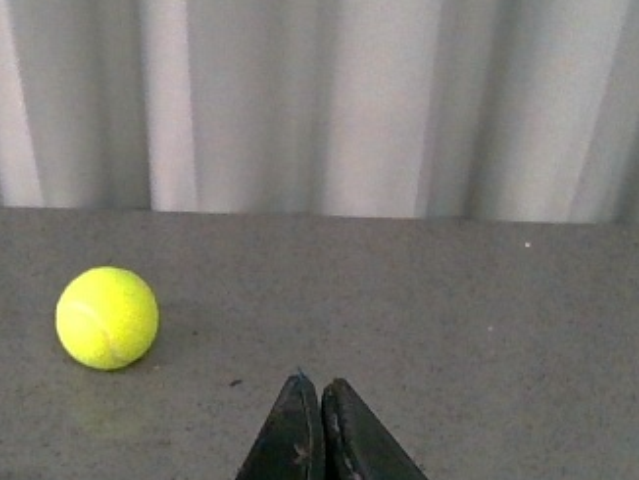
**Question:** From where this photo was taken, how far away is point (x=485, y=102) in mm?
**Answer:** Approx. 726 mm

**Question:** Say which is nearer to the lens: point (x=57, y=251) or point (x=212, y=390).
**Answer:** Point (x=212, y=390)

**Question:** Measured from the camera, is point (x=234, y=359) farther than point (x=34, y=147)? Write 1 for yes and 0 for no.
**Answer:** 0

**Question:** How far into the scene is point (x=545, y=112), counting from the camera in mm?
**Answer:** Approx. 704 mm

